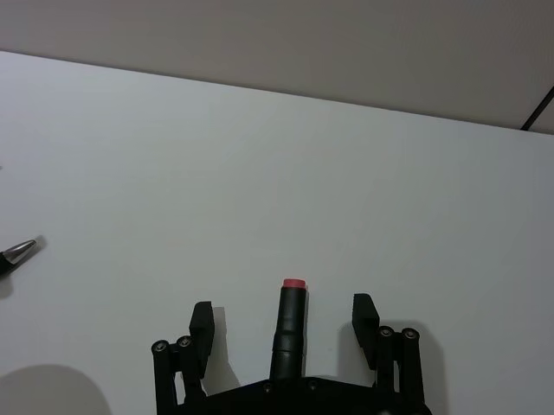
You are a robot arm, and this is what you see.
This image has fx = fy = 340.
### Estimate the camera's range to the spot at pixel column 433, row 397.
a: 0.277 m
b: 0.159 m
b: 0.159 m

### Estimate the camera's range to the spot at pixel column 206, row 342.
a: 0.146 m
b: 0.304 m
c: 0.632 m
d: 1.312 m
a: 0.146 m

### Estimate the camera's range to the spot at pixel column 147, row 165.
a: 0.940 m
b: 0.481 m
c: 0.246 m
d: 1.841 m
c: 0.246 m

### Estimate the camera's range to the spot at pixel column 498, row 64.
a: 0.197 m
b: 0.306 m
a: 0.197 m

### Estimate the camera's range to the spot at pixel column 221, row 205.
a: 2.147 m
b: 0.476 m
c: 1.011 m
d: 0.224 m
d: 0.224 m

### Estimate the camera's range to the spot at pixel column 136, row 346.
a: 0.118 m
b: 0.179 m
b: 0.179 m

### distance from camera to the spot at pixel column 131, row 141?
a: 0.166 m
b: 0.258 m
c: 0.068 m
d: 0.107 m
b: 0.258 m

### What's the 3D distance the spot at pixel column 221, row 205 to the spot at pixel column 147, row 165?
a: 0.067 m
b: 0.047 m
a: 0.067 m

